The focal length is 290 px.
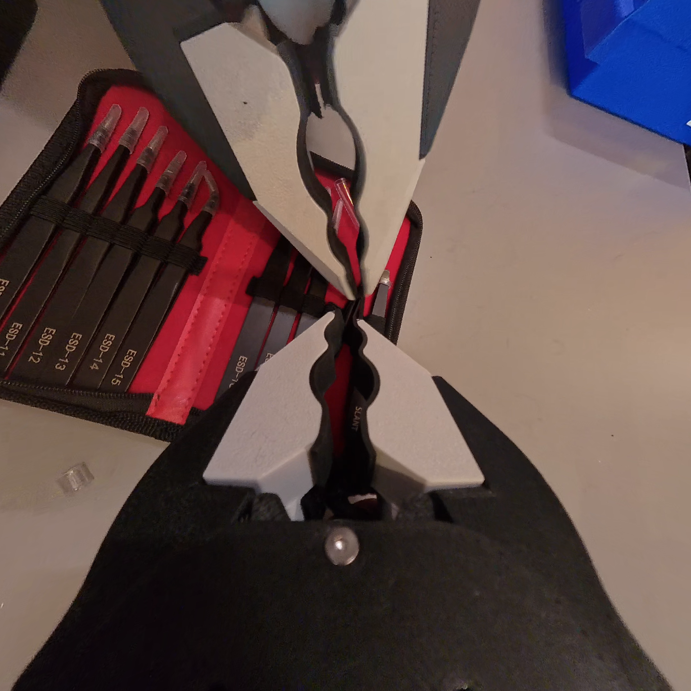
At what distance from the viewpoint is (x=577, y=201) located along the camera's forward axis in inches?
9.02

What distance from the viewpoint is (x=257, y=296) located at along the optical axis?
142 millimetres

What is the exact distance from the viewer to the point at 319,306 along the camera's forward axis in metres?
0.15

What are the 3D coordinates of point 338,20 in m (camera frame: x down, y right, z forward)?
(-0.088, -0.002, 0.078)

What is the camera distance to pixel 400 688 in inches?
1.43

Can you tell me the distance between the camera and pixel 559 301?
0.20m

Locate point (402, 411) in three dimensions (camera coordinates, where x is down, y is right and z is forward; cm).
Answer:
(1.8, 1.6, 8.0)

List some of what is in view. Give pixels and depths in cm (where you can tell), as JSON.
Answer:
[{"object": "table", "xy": [524, 299], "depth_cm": 19.6}, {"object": "small clear cap", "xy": [75, 480]}, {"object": "black tweezer", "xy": [356, 414]}, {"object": "blue box", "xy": [627, 55], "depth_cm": 21.8}, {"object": "open black zip case", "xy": [231, 262], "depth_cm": 14.4}]

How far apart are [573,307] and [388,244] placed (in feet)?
0.57

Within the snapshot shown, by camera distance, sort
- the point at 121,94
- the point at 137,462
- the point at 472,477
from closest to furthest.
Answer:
the point at 472,477 < the point at 137,462 < the point at 121,94

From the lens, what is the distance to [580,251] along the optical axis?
21.9cm

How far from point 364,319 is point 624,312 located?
0.21 m

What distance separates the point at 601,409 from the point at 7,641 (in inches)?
12.28

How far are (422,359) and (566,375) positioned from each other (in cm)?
10.5

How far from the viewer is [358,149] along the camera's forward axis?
3.74 inches

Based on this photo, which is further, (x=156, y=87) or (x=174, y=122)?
(x=174, y=122)

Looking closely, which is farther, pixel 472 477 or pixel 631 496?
pixel 631 496

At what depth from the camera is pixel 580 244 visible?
0.722 ft
